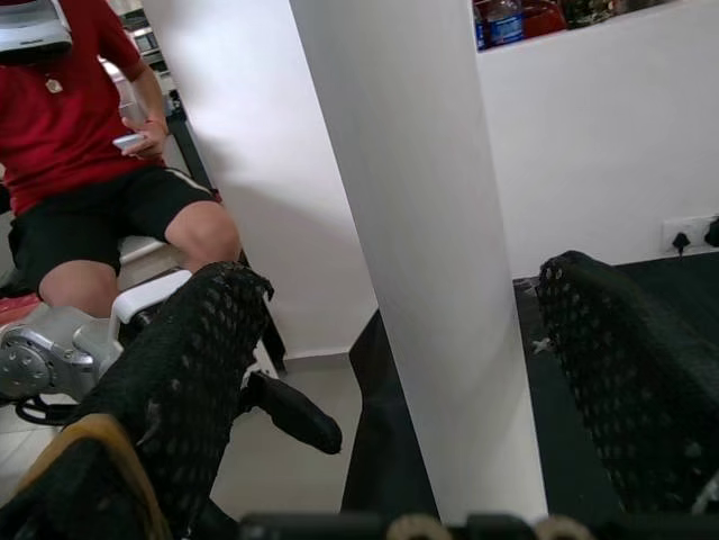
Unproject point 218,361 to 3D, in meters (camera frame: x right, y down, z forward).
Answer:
(-0.024, 0.017, 0.076)

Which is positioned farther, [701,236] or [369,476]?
[701,236]

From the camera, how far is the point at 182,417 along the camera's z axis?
0.215 feet

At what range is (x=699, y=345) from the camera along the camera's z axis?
64 mm

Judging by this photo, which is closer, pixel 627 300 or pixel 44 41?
pixel 627 300

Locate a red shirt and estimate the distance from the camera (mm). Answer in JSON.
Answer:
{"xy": [62, 107], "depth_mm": 951}

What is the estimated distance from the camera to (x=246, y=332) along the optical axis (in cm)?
8.8

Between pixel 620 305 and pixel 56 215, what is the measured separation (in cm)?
111.5

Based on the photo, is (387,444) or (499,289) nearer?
(499,289)

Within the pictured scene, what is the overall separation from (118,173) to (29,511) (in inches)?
43.32

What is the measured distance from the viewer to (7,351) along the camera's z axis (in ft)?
1.139

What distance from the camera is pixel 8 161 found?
950 millimetres

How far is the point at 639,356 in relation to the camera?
0.066 m

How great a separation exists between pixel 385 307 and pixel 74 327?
33.2 cm

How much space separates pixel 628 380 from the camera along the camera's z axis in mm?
68

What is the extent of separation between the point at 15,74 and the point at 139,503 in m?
1.157

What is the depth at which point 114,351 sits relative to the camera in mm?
285

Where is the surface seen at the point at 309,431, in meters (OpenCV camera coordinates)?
(-0.032, 0.108, 0.289)
